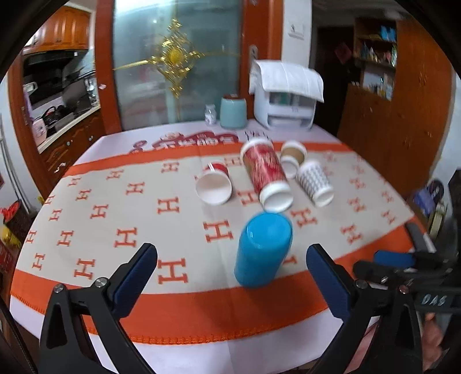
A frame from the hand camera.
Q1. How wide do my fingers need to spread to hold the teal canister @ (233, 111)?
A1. 10.4 centimetres.

